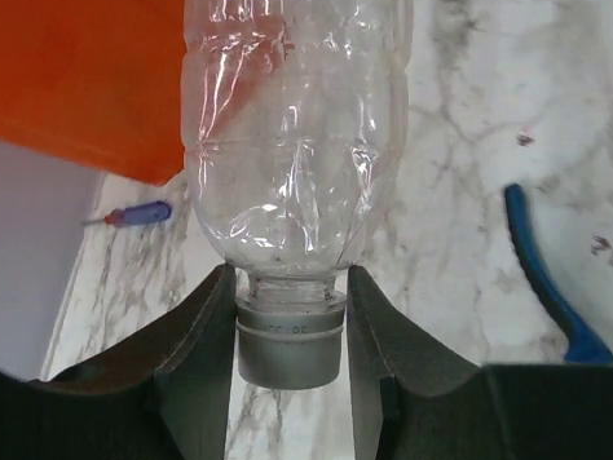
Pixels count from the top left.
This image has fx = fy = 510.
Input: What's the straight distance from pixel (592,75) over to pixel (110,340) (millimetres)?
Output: 519 millimetres
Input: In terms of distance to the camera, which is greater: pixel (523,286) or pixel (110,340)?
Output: pixel (110,340)
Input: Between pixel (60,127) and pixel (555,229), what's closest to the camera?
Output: pixel (555,229)
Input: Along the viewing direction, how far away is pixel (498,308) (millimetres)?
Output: 290 millimetres
